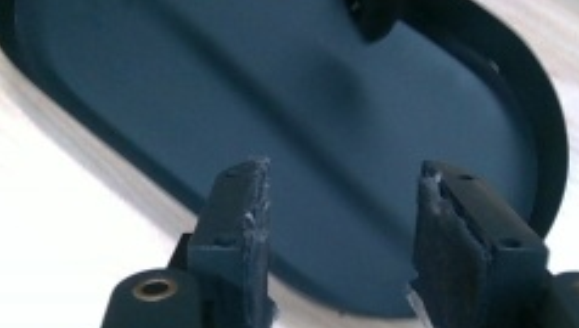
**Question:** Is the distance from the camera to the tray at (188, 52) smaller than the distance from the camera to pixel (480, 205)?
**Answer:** no

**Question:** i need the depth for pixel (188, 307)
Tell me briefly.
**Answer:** From where the picture was taken, pixel (188, 307) is about 6.8 centimetres away.

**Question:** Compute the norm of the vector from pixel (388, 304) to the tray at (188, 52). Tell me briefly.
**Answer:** The estimated distance from the tray at (188, 52) to pixel (388, 304) is 15.8 centimetres.

